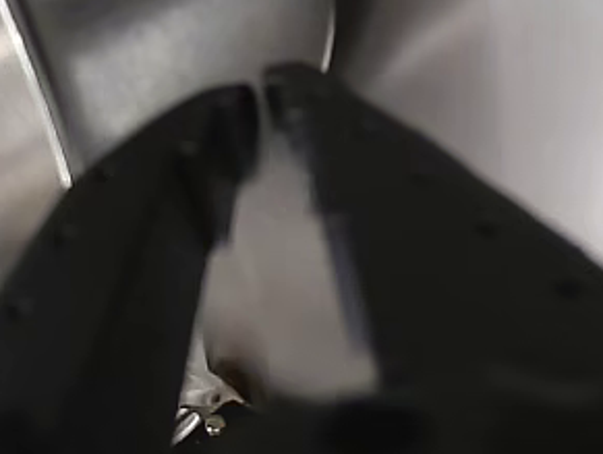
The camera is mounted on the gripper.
How much is the distance from the spot at (577, 32) to the spot at (570, 181)? (Unit: cm) -> 4.1 cm.
Depth reading at the spot at (581, 160)? (Unit: cm) -> 20.9 cm.
Could you estimate how far the spot at (570, 181) is from the camera? (Unit: cm) -> 21.5 cm.
In terms of depth, which comes first from the camera: the spot at (461, 13) or the spot at (63, 100)? -> The spot at (63, 100).
Tell me the distance between the camera and the spot at (577, 32). (Unit: cm) -> 19.1 cm.
